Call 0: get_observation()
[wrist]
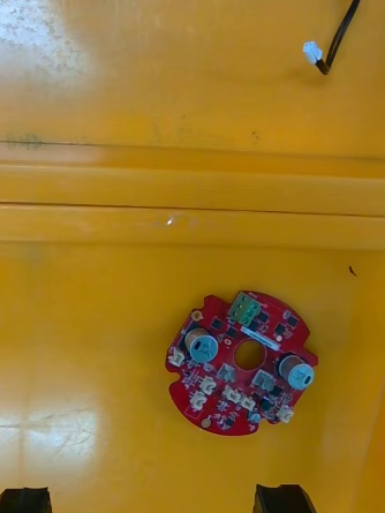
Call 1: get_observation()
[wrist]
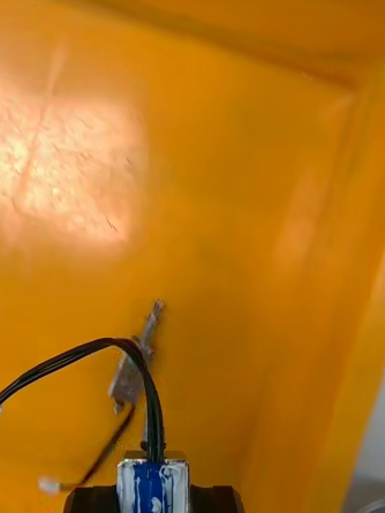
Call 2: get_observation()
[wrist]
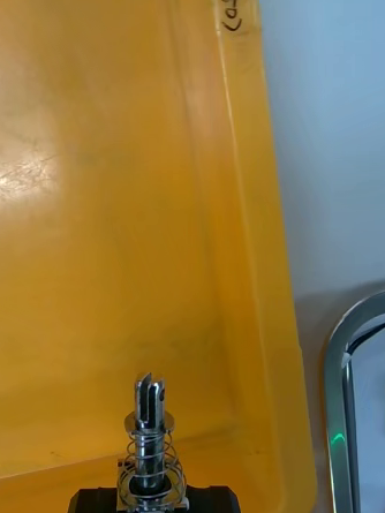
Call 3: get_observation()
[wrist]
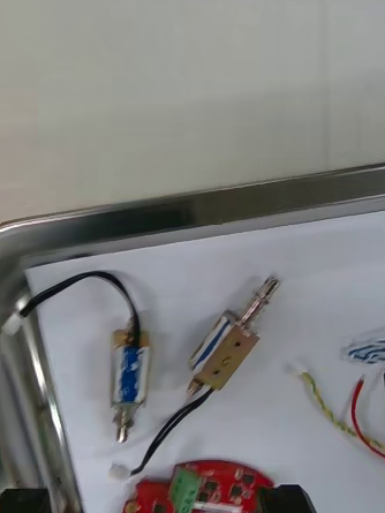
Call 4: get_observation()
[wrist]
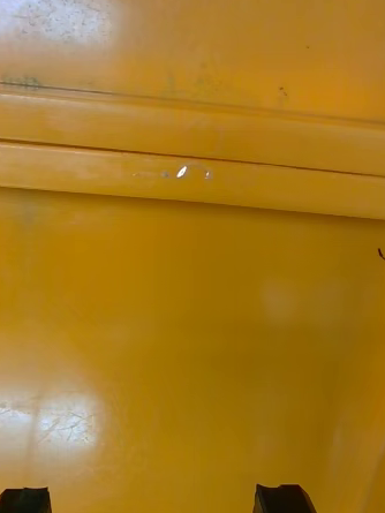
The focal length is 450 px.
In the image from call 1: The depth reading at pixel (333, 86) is 24.2 centimetres.
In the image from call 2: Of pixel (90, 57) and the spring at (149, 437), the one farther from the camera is pixel (90, 57).
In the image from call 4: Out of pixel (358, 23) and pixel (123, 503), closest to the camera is pixel (358, 23).
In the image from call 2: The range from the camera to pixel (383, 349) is 26.8 centimetres.
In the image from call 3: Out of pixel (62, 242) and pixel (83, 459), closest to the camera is pixel (62, 242).
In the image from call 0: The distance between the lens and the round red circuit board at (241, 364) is 28.1 centimetres.
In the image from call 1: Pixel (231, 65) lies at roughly 23.7 centimetres from the camera.
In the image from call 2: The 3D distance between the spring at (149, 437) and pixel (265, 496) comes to 14.7 centimetres.
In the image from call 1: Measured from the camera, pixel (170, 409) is 23.7 centimetres away.
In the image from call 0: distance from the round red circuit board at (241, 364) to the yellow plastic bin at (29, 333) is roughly 13.0 centimetres
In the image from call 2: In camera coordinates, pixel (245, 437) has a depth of 25.2 centimetres.
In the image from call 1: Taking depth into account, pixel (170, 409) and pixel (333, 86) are 18.8 centimetres apart.
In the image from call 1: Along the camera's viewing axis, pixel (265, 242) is 24.1 centimetres out.
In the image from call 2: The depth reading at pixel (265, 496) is 21.0 centimetres.
